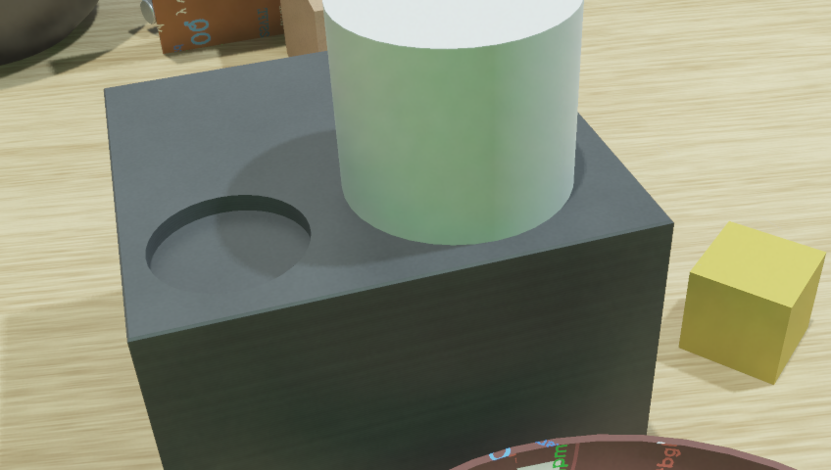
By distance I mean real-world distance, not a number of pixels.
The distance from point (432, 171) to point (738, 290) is 11.0 cm.
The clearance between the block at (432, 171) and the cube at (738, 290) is 2.9 cm.
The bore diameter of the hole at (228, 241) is 3.4 cm.
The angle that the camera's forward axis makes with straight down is 54°.
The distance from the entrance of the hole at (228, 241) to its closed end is 0.4 cm.
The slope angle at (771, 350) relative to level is 90°.
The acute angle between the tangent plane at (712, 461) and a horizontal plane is 79°.
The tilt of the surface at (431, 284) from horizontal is 90°.
